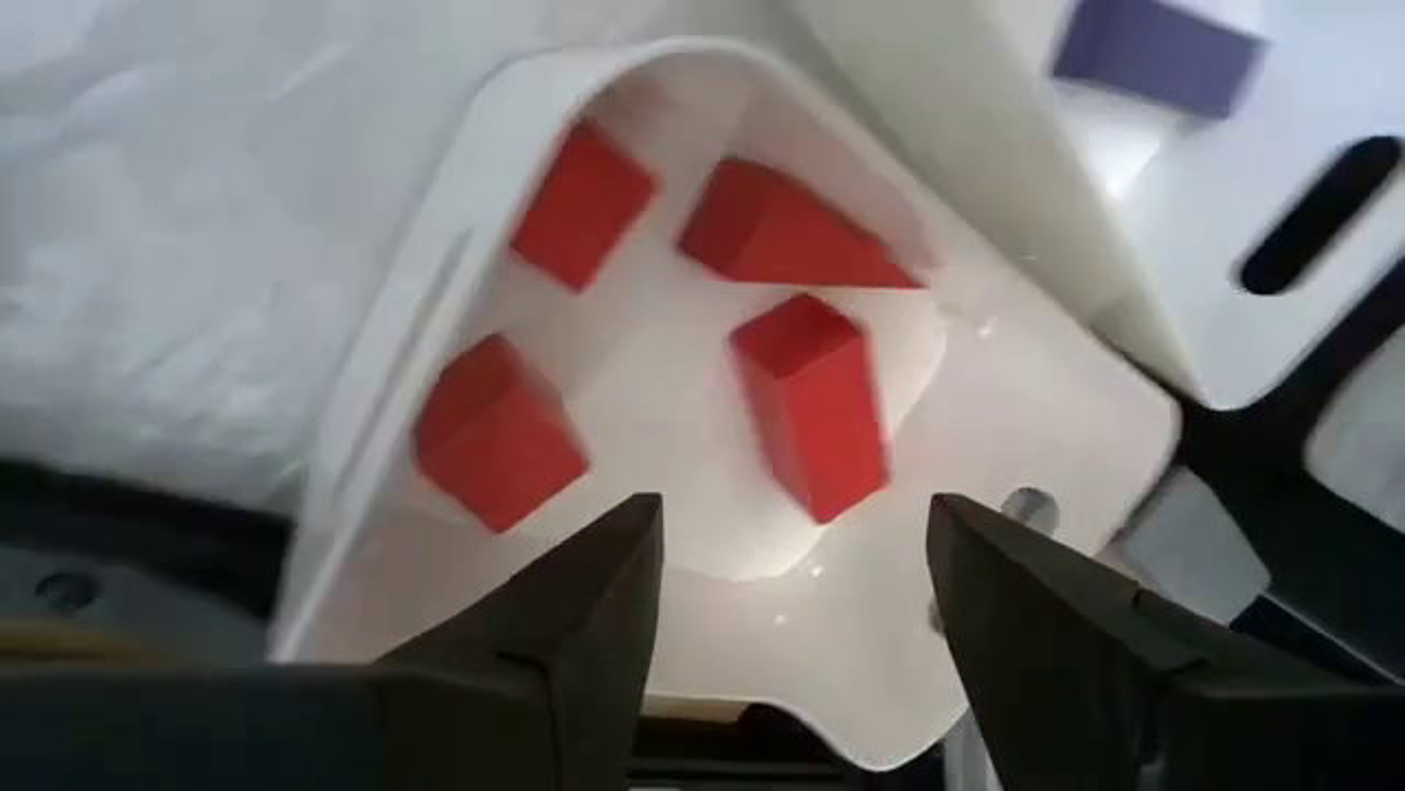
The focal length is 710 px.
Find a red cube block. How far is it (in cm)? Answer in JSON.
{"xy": [797, 348], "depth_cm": 19.5}
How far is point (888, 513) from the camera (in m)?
0.254
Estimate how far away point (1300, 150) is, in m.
0.217
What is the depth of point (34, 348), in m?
0.145
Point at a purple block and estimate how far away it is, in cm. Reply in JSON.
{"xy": [1149, 51], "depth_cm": 20.9}
